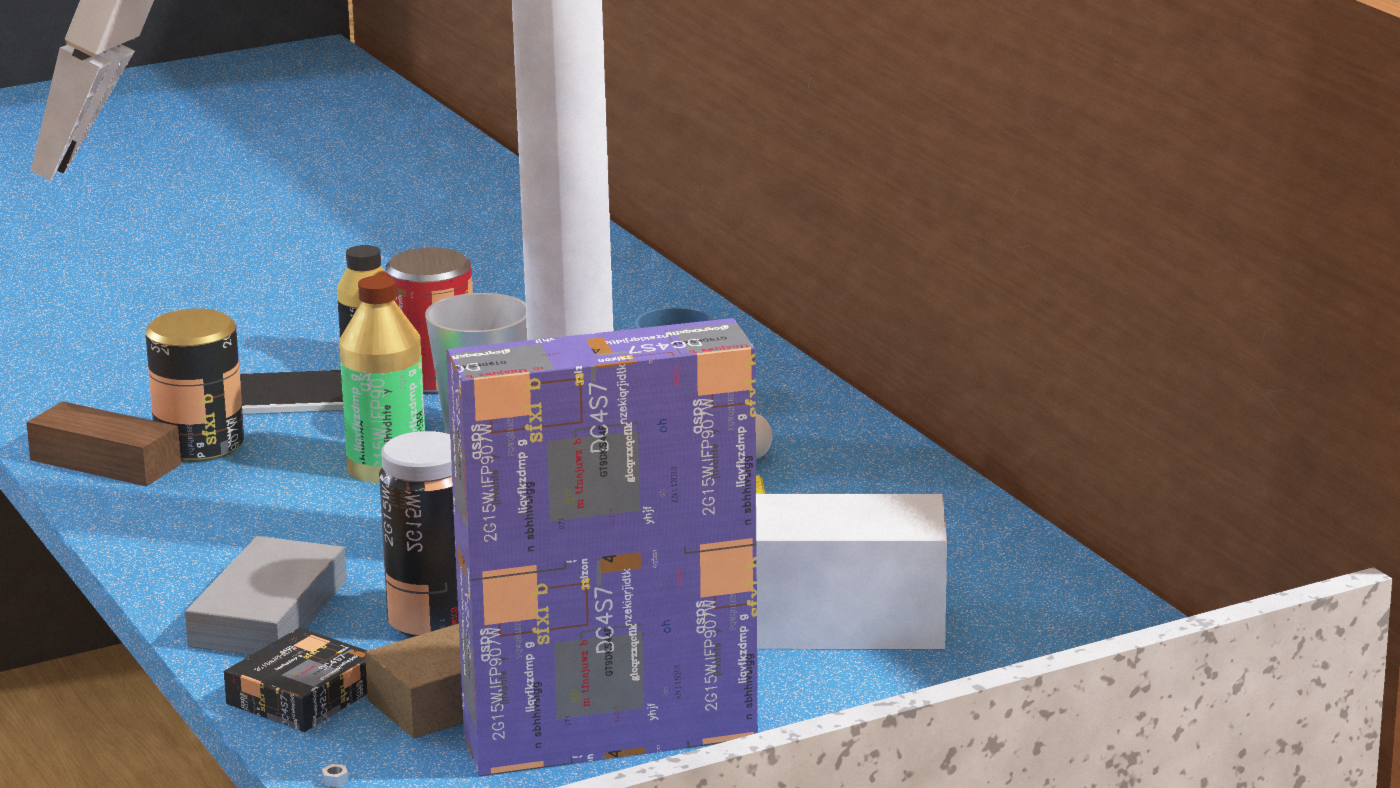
| farther from camera (the box at (x=605, y=543) vs the bottle at (x=379, y=377)) | The bottle. |
| point-to-point distance the block at (x=104, y=443)–the box at (x=605, y=543) | 2 ft. |
| camera-to-block at (x=104, y=443) distance | 9 ft. |
